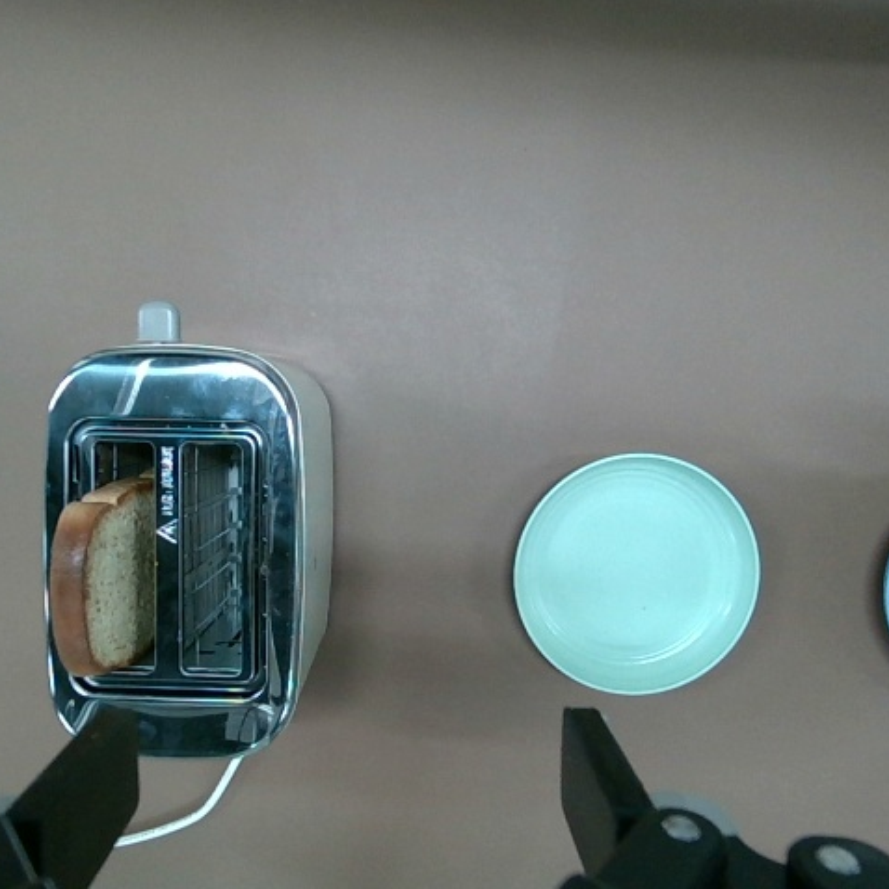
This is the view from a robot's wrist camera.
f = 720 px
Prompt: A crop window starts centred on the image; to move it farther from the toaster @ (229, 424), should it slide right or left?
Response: right

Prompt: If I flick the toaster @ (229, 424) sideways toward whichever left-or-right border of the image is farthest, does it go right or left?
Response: right

